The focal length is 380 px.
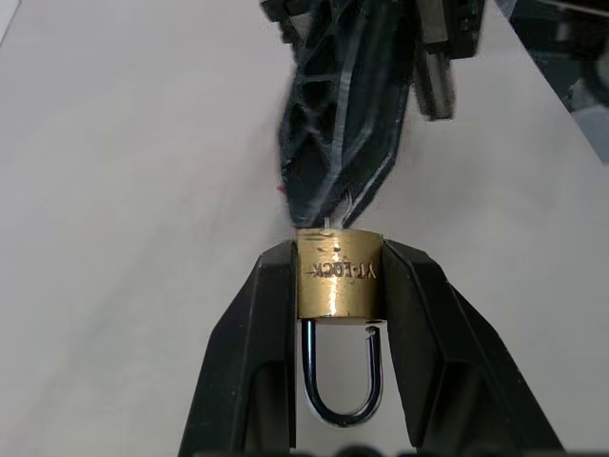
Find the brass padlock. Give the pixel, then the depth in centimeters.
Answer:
[337,277], 8.8 centimeters

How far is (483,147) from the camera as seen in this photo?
203 millimetres

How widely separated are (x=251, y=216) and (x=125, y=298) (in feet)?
0.237

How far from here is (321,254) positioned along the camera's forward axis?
0.090 metres

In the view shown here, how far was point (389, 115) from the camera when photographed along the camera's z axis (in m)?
0.094

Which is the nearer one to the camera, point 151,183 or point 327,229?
point 327,229

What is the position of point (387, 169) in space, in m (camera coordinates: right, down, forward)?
(0.022, -0.016, 0.100)

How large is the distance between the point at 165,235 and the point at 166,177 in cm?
3.8

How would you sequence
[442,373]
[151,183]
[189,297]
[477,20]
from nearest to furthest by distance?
[442,373], [477,20], [189,297], [151,183]

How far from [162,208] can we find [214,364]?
155 millimetres

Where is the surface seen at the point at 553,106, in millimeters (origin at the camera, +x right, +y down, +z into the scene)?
(144, -71, 214)

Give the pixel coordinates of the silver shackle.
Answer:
[343, 405]

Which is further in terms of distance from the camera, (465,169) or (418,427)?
(465,169)

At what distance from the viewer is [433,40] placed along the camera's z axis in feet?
0.359

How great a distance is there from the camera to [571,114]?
8.24 inches

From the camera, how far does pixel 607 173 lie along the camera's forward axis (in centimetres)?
18.9

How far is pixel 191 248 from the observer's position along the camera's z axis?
188mm

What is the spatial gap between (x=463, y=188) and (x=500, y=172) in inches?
0.91

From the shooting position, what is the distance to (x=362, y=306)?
0.288 feet
